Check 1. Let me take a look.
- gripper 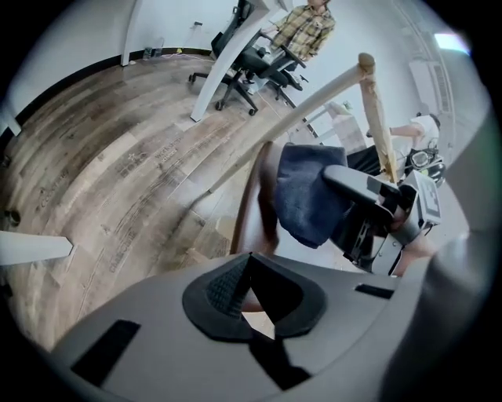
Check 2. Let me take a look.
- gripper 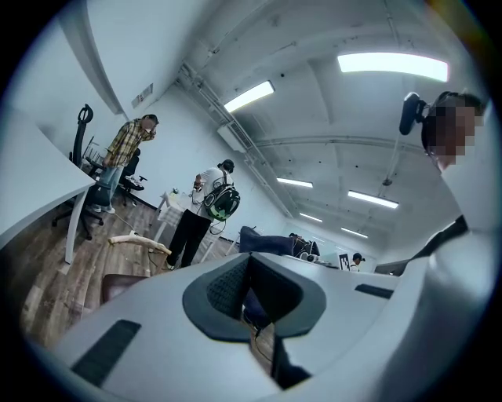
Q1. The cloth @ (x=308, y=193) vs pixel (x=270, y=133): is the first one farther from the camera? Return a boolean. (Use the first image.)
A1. False

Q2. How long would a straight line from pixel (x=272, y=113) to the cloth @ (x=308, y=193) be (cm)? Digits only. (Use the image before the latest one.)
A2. 163.1

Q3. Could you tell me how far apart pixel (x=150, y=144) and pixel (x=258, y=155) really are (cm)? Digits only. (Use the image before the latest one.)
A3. 56.1

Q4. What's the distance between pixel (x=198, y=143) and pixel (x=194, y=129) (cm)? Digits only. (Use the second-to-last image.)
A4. 10.1

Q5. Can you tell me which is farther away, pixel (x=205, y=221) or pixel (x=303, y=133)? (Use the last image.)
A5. pixel (x=303, y=133)

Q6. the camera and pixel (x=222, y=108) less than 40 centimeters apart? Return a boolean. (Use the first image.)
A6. False

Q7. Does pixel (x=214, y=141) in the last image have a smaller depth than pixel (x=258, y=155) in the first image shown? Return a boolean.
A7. False

